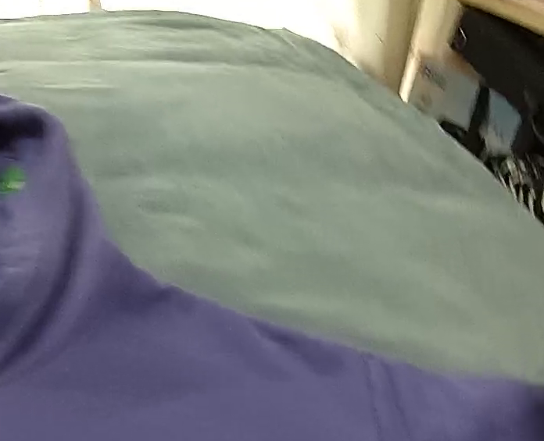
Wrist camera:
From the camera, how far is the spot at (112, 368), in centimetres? The camera is 23.6 cm from the spot at (112, 368).
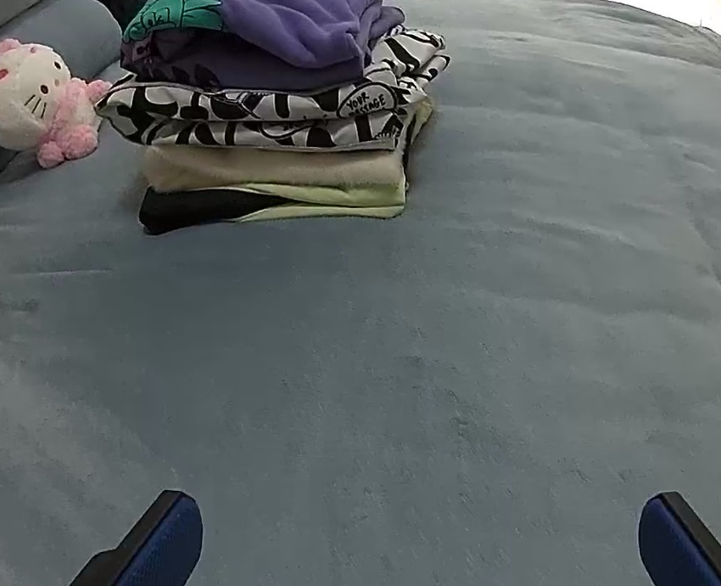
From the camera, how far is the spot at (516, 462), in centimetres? The camera is 30.0 cm from the spot at (516, 462).
